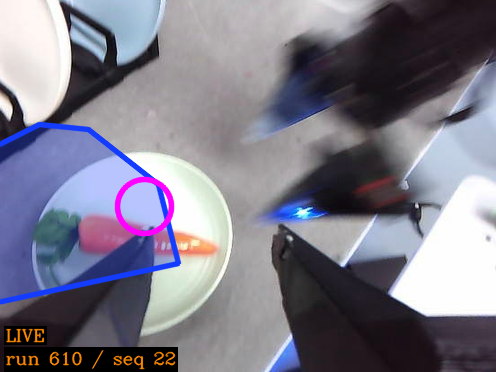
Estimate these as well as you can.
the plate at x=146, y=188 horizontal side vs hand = left
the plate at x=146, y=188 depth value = 0.473 m
